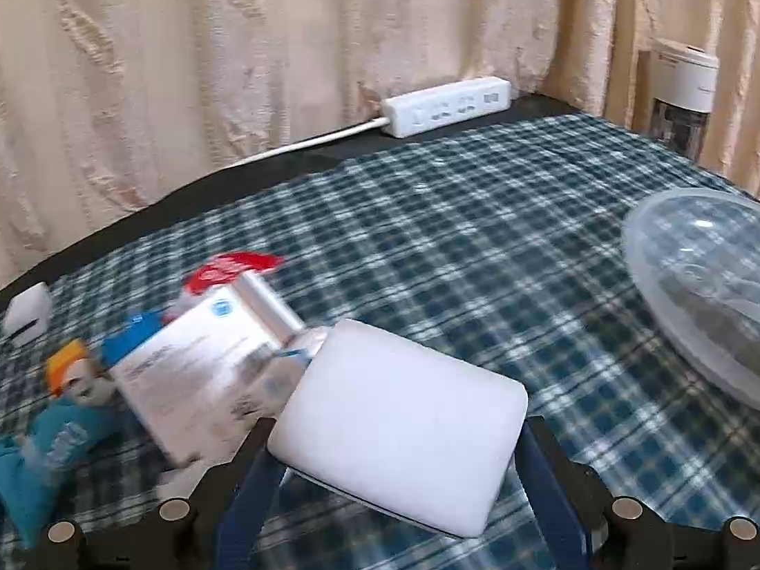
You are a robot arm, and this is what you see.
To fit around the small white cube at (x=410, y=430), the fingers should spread six centimetres.
